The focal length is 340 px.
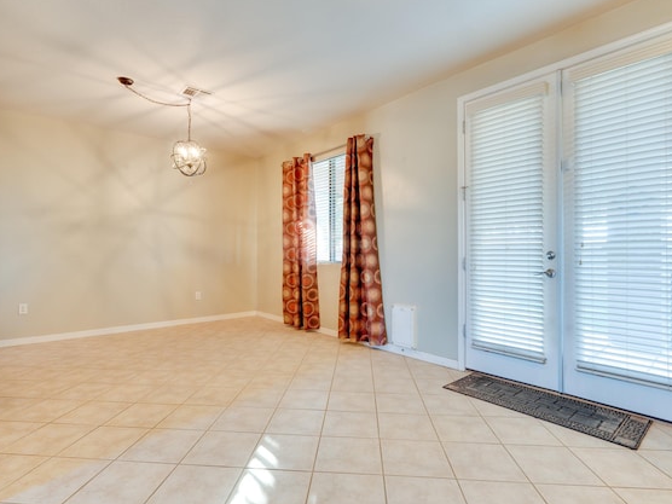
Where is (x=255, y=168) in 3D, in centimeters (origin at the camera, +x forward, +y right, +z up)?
(577, -135, 140)

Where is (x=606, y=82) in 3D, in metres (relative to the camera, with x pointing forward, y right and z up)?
(2.32, 1.80, 1.13)

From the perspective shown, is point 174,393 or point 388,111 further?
point 388,111

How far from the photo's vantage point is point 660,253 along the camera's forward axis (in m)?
2.11

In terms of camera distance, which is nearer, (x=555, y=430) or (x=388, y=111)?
(x=555, y=430)

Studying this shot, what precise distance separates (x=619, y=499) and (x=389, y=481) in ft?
3.11

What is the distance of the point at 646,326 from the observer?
7.08 ft

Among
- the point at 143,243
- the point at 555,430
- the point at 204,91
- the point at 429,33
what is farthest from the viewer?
the point at 143,243

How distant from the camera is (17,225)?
3.86 m

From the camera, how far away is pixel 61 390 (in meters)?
2.57

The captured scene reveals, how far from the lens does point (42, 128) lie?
4.00 meters

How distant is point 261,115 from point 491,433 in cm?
369

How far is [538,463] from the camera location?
171 cm

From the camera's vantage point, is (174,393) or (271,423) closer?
(271,423)

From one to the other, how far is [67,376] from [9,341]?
1664mm

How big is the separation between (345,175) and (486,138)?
160 cm

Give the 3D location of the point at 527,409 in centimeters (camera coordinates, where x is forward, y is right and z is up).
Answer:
(230, 126, -104)

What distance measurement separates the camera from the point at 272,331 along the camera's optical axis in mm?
4575

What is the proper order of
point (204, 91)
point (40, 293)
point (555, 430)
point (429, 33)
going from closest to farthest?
point (555, 430)
point (429, 33)
point (204, 91)
point (40, 293)

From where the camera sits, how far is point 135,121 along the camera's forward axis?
4.13m

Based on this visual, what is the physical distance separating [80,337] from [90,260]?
954 millimetres

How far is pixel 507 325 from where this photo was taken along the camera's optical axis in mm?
2778

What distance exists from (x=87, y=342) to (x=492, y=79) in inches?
197
